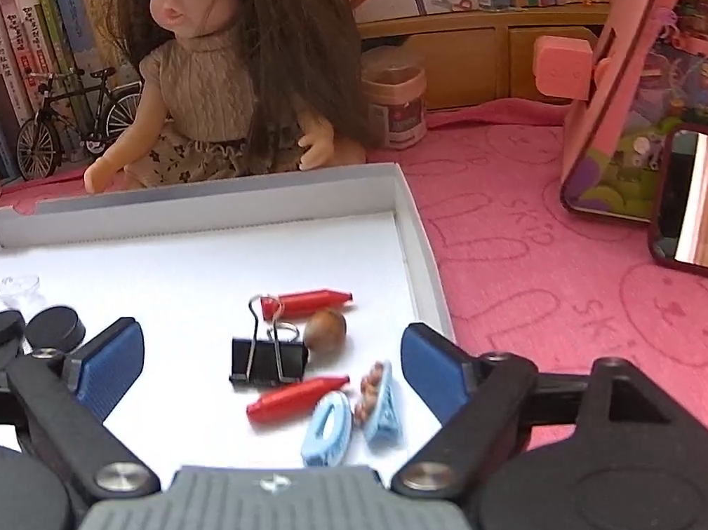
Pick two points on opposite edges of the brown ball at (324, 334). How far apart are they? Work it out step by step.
Real span ≈ 2.0 cm
Edge pixels: (324, 309), (324, 352)
Apparent span = 352 - 309 = 43 px
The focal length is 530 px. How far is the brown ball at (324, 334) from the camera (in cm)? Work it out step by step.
Distance = focal length · real span / apparent span = 530 · 2.0 / 43 = 24.7 cm
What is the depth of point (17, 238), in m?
0.367
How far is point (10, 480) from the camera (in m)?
0.051
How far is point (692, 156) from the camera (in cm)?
22.1
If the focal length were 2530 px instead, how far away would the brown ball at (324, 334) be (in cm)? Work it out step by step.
Distance = focal length · real span / apparent span = 2530 · 2.0 / 43 = 117.7 cm
